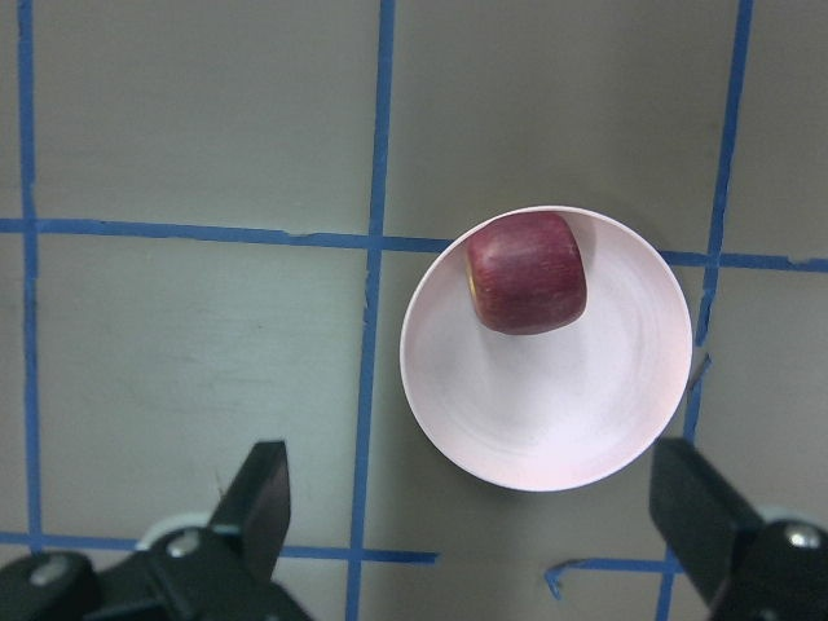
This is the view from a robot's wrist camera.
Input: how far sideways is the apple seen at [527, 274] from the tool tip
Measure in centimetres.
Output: Something like 4.3 cm right.
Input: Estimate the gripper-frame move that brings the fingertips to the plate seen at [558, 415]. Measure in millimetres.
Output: Move the gripper 79 mm right, 95 mm down and 267 mm forward.
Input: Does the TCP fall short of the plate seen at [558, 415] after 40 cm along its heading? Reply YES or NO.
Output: NO
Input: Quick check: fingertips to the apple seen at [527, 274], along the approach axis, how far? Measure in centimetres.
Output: Estimated 19.7 cm.
